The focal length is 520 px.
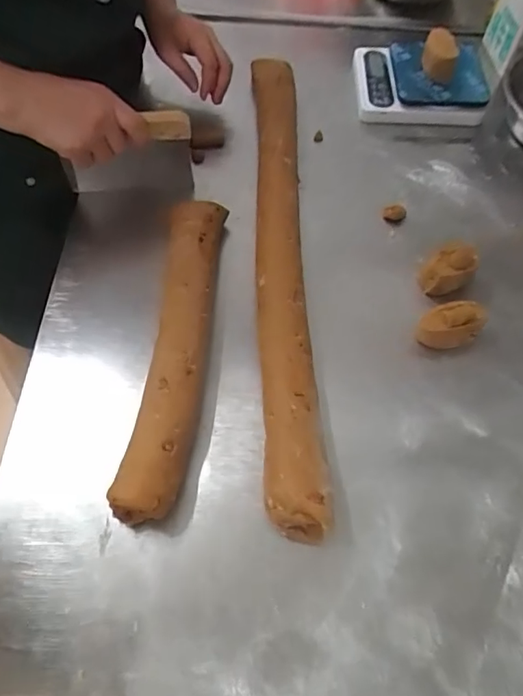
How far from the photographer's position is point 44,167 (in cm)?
56.0

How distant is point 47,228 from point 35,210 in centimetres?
3.1

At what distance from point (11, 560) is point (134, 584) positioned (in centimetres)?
11.0

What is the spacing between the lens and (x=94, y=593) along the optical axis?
0.440 metres

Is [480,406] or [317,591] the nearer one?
[317,591]

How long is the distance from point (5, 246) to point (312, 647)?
609 mm

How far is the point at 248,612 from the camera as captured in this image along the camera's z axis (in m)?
0.436

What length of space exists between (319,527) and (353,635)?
0.088m

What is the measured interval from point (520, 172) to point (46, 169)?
61.8cm

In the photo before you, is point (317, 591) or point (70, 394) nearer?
point (317, 591)

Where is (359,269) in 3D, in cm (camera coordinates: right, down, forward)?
(12.0, -9.6, 64.0)

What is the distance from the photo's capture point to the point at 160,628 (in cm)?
42.9

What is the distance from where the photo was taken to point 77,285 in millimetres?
579

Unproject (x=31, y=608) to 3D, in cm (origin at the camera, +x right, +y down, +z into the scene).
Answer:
(-19.1, 21.6, 43.3)

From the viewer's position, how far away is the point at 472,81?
732 mm

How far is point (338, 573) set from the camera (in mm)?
447

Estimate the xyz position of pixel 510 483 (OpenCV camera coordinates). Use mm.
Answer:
(233, 127, 489)

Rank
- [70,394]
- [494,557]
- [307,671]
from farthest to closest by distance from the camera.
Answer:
[70,394] → [494,557] → [307,671]

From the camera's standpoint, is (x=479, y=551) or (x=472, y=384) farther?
(x=472, y=384)

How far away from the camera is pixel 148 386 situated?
19.00 inches

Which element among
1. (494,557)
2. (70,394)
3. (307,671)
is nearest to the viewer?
(307,671)

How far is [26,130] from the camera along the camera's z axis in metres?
0.510

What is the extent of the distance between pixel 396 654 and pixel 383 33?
84.4 centimetres
